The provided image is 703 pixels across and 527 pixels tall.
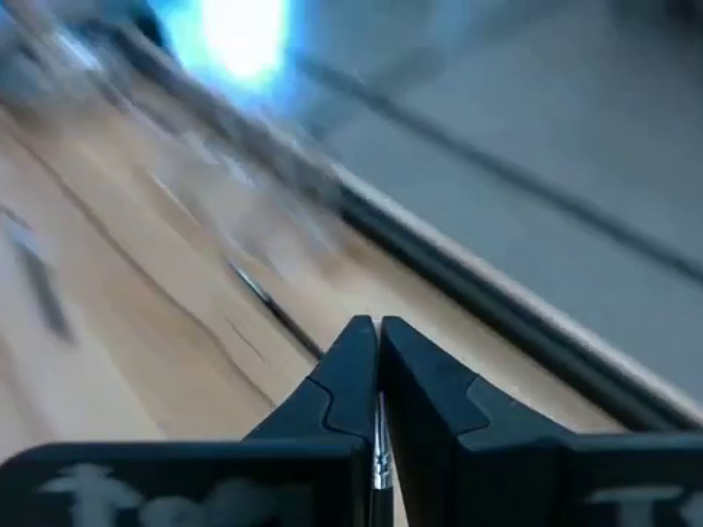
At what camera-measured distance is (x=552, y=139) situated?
5.807ft

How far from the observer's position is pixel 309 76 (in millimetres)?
2072

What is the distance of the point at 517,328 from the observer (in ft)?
0.96

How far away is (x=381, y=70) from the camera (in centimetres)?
208.9

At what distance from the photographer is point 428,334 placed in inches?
11.92

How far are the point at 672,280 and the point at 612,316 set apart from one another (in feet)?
0.80

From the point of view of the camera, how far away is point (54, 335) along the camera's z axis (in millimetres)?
301

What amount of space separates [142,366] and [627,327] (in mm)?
1302

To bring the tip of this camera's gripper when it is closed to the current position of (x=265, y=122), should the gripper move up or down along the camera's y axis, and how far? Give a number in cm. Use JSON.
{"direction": "up", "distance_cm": 14.2}

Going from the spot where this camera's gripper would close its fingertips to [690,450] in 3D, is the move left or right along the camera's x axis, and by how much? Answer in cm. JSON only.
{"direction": "right", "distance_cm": 1.7}

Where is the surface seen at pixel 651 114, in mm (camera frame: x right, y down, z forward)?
(1161, -577, 1857)

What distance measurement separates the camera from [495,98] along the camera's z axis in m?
1.94

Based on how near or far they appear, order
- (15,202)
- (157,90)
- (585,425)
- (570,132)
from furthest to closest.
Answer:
(570,132)
(157,90)
(15,202)
(585,425)

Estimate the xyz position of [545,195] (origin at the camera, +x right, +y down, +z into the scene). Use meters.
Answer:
(0.639, -0.225, 1.584)

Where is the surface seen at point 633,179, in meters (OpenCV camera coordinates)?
(0.957, -0.286, 1.630)

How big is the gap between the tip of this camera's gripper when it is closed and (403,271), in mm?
226

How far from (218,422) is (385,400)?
7.88 inches

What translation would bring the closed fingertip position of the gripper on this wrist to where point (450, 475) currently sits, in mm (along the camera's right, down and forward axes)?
(5, 10, -47)

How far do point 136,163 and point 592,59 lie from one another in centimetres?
228.7

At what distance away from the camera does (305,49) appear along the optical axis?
2219 mm

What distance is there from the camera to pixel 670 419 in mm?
254

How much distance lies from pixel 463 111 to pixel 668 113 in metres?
0.79

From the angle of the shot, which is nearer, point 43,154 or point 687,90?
point 43,154

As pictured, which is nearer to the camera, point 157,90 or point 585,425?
point 585,425

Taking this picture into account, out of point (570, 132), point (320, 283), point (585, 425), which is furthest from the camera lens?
point (570, 132)
